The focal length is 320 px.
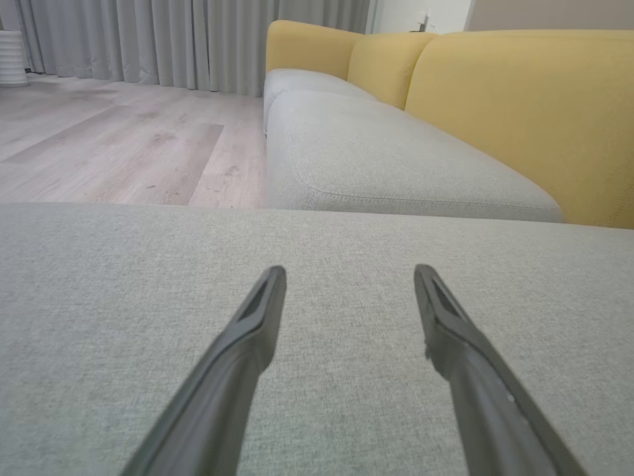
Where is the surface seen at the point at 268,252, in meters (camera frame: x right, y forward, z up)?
(-0.037, 0.253, -0.011)

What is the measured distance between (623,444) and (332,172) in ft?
1.565

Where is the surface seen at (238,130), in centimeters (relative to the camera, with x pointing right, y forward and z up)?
(-49.3, 211.9, 67.8)

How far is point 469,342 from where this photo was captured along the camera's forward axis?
69mm

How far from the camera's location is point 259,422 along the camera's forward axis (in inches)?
5.32

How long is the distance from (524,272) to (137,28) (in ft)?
12.444

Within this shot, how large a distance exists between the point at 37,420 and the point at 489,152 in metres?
1.027

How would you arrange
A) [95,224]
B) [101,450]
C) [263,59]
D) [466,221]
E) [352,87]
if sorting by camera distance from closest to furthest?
1. [101,450]
2. [95,224]
3. [466,221]
4. [352,87]
5. [263,59]

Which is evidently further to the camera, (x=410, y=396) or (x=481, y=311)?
(x=481, y=311)

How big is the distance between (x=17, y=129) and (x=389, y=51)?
1.883 meters

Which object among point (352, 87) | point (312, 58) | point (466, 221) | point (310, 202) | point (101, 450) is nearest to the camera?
point (101, 450)

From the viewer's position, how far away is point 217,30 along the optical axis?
10.214ft

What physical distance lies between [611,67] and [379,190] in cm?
54.4

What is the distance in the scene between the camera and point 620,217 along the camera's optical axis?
557 millimetres

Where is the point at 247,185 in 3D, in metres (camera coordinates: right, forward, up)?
(-0.277, 1.353, 0.213)

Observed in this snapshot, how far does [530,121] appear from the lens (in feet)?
2.465

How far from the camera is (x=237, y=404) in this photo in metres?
0.069

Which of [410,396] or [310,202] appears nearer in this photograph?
[410,396]

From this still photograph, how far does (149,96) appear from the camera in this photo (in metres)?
2.745

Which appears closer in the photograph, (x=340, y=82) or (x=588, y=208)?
(x=588, y=208)

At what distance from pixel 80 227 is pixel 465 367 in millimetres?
309

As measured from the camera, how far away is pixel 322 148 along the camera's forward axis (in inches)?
25.04

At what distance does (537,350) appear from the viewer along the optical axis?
0.178 m
